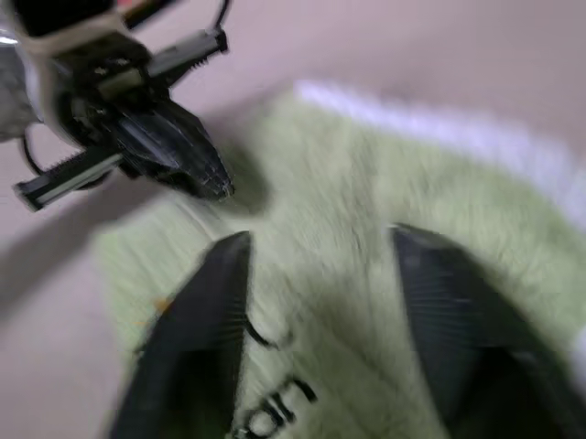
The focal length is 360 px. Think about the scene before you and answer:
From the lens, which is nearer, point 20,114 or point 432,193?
point 432,193

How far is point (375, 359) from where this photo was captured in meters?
0.11

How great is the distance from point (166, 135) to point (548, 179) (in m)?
0.14

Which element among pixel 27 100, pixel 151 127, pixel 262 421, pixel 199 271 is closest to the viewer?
pixel 199 271

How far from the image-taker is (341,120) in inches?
7.62

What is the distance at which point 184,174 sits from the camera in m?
0.15

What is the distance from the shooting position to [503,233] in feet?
0.36

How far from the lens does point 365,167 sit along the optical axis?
0.519 feet

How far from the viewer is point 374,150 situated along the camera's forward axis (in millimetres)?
164

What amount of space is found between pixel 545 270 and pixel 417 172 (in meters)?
0.06

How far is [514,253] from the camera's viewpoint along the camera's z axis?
104mm

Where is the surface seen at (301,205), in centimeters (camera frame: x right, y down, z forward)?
(0.5, -0.6, 16.1)

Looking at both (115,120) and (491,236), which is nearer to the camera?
(491,236)

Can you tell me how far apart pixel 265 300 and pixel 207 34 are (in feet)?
0.46

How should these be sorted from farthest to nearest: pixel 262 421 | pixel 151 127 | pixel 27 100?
pixel 27 100 > pixel 151 127 > pixel 262 421

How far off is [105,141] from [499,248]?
16.7 cm

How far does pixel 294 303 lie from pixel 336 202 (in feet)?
0.15

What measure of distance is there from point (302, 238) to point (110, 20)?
0.14 metres

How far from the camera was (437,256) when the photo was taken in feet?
0.26

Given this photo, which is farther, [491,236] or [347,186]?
[347,186]

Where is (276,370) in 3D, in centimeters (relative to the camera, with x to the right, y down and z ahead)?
(-0.5, 5.1, 11.9)

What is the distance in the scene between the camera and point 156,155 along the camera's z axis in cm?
14.1

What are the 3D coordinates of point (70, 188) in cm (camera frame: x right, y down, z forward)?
(-10.5, -1.4, 16.9)
